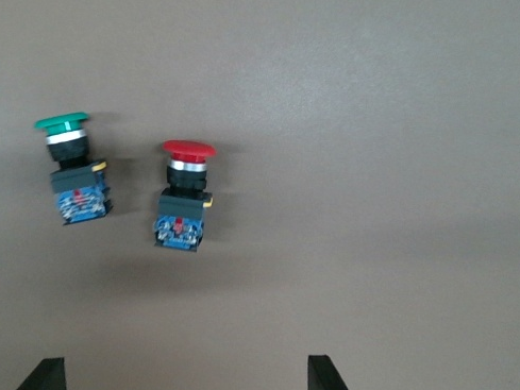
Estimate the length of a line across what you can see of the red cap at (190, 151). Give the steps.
True span ~ 3.5 cm
Opposite edges: (167, 151), (215, 151)
Span in pixels = 215 - 167 = 48 px
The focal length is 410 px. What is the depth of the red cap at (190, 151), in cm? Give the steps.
Distance = focal length * true span / span in pixels = 410 * 3.5 / 48 = 29.9 cm
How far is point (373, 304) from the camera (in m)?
0.34
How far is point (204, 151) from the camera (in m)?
0.29
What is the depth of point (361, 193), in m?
0.32
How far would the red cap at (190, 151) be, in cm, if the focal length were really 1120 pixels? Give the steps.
Distance = focal length * true span / span in pixels = 1120 * 3.5 / 48 = 81.7 cm
